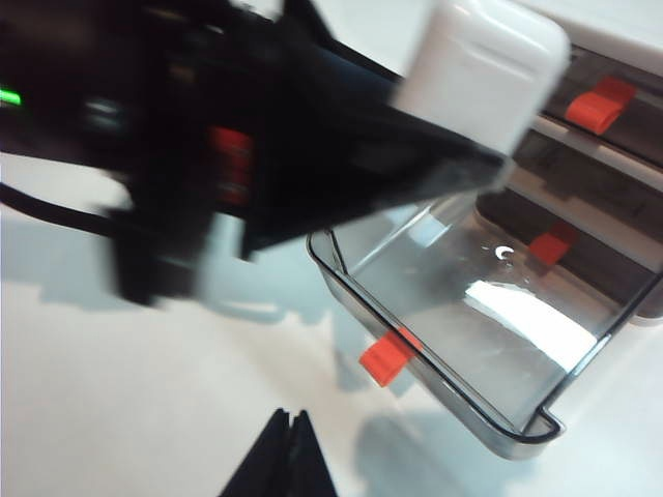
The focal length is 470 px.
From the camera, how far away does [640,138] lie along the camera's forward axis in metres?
0.20

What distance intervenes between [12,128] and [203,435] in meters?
0.20

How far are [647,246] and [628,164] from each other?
53 mm

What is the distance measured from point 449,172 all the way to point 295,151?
0.04m

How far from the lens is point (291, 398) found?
0.28 m

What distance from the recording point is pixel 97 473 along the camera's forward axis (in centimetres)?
27.1

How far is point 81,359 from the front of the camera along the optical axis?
317 millimetres

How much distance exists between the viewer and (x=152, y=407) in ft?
0.95

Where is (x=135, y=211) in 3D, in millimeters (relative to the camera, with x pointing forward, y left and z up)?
(87, 37, 6)

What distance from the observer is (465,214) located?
0.33m

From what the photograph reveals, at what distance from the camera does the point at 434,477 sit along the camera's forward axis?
24.0 cm

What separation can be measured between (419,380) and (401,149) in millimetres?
178

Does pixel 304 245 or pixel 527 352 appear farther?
pixel 304 245

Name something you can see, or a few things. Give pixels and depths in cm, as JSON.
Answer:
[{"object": "drawer", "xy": [465, 330], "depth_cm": 28.3}]

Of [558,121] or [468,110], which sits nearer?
[468,110]

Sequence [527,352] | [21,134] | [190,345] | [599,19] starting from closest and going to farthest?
1. [21,134]
2. [599,19]
3. [527,352]
4. [190,345]

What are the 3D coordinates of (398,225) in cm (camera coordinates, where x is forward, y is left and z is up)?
(33.7, -4.4, 1.6)

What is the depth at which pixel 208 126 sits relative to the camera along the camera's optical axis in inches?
4.27
